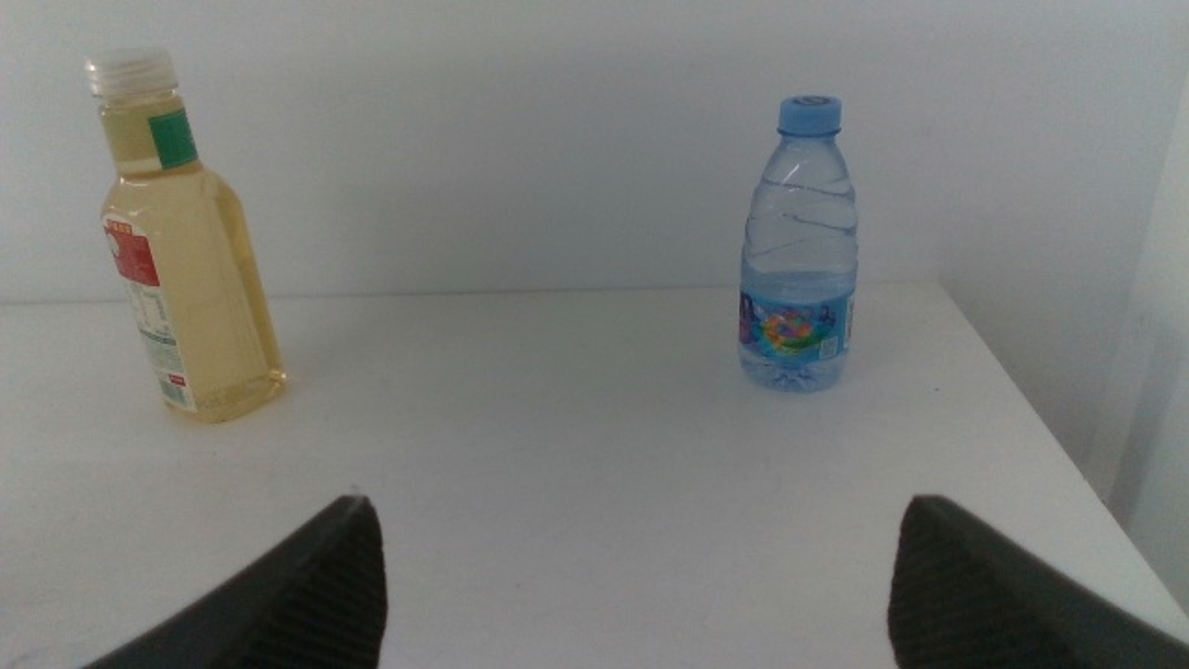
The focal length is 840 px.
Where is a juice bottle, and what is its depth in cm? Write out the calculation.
Pixel: (182, 249)
Endpoints: (121, 53), (234, 416)
Size in pixels = sqrt((234 - 121)^2 + (416 - 53)^2) = 380 px
Physical size: about 20.7 cm
Distance from the camera = focal length * physical size / size in pixels = 840 * 20.7 / 380 = 45.8 cm
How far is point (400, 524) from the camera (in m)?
0.408
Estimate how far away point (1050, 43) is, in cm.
54.8
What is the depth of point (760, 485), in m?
0.422
